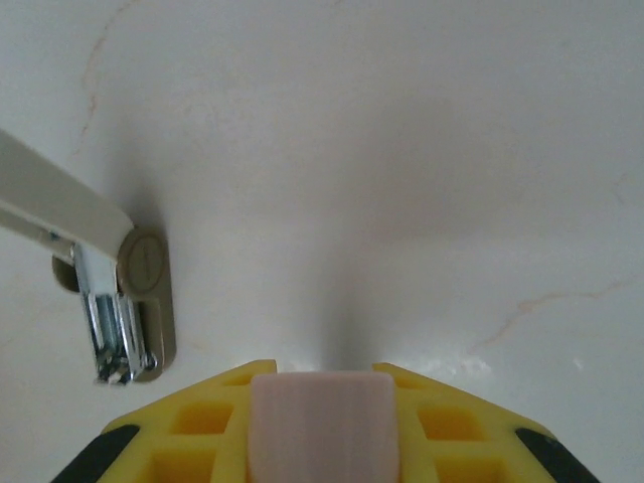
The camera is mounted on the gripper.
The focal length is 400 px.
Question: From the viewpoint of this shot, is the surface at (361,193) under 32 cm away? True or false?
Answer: true

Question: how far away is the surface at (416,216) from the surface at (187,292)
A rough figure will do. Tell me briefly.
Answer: The distance of the surface at (187,292) from the surface at (416,216) is about 9 cm.

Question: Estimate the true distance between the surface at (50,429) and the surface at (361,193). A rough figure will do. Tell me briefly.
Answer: A string stretched from the surface at (50,429) to the surface at (361,193) would measure 18 cm.

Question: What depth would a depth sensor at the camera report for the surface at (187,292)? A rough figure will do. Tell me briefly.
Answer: Looking through the camera, the surface at (187,292) is about 15 cm away.

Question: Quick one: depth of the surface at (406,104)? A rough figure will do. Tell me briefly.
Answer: The surface at (406,104) sits 12 cm from the camera.

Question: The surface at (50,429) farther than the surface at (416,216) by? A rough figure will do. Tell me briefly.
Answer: Depth-wise, the surface at (50,429) exceeds the surface at (416,216) by 6 cm.

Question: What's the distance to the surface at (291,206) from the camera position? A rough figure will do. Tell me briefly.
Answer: The surface at (291,206) has a depth from the camera of 14 cm.

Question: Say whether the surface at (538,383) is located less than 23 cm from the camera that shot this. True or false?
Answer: true

